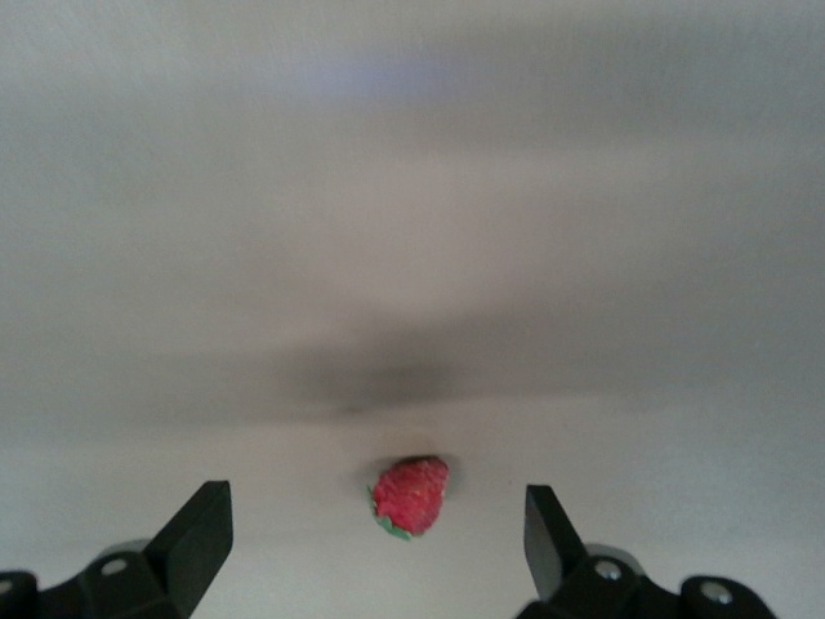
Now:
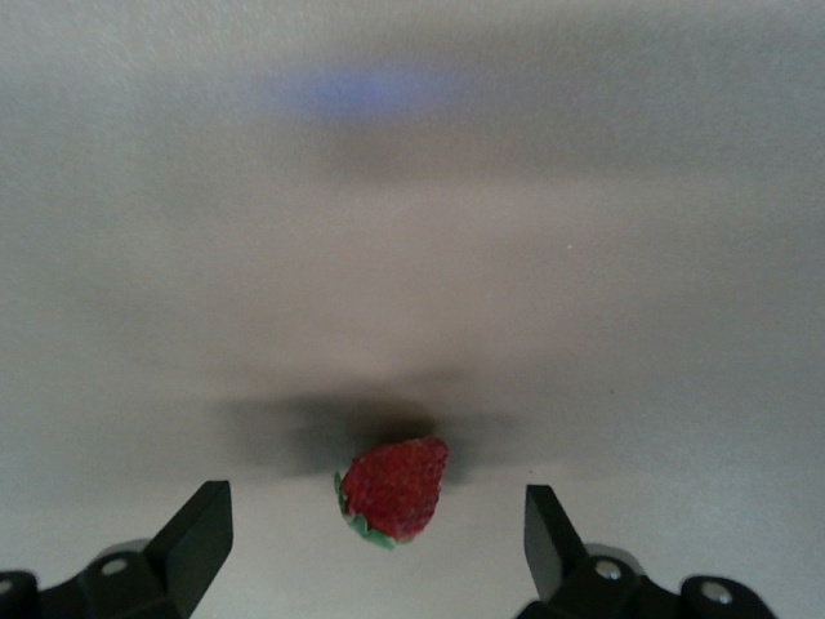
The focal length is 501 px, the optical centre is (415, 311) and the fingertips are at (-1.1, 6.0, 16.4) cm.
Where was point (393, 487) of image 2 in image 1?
[410, 497]
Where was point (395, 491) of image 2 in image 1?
[411, 501]
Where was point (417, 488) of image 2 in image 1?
[426, 497]
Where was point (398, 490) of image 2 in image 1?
[413, 500]
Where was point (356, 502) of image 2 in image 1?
[383, 508]
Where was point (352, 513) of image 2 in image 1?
[380, 515]
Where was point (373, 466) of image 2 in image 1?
[394, 483]
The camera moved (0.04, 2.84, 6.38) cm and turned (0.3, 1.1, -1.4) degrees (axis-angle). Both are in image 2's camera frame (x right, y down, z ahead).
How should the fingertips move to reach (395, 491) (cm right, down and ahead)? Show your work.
In image 1: (411, 501)
Lens distortion: small
Without the rotation = (411, 501) rotated by (-0.3, -1.1, 1.4) degrees = (397, 504)
Disparity in y = 504 − 491 = 13 px
Pixels from centre = 504 − 311 = 193 px
Depth = (focal length × move down − pixels from centre × move ahead) ÷ disparity = (501 × 2.84 − 193 × 6.38) ÷ 13 = (1422.84 − 1231.34) ÷ 13 = 191.5 ÷ 13 = 14.7 cm
Right of the camera = (x − centre x) × depth ÷ focal length = (395 − 415) × 14.7 ÷ 501 = -0.6 cm
Down from the camera = (y − centre y) × depth ÷ focal length = (491 − 311) × 14.7 ÷ 501 = 5.3 cm
Offset = (right, down, depth) − fingertips = (-0.6, 5.3, 14.7) − (-1.1, 6.0, 16.4) = (0.5, -0.7, -1.7) cm
Between the fingers? yes
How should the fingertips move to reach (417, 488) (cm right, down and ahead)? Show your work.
In image 1: (426, 497)
Lens distortion: small, but the shift is too small to rely on once the turn is undone
Estimated depth ≈ 14.9 cm
Right of the camera = (x − centre x) × depth ÷ focal length = (417 − 415) × 14.9 ÷ 501 = 0.1 cm
Down from the camera = (y − centre y) × depth ÷ focal length = (488 − 311) × 14.9 ÷ 501 = 5.3 cm
Offset = (right, down, depth) − fingertips = (0.1, 5.3, 14.9) − (-1.1, 6.0, 16.4) = (1.2, -0.7, -1.5) cm
Between the fingers? yes
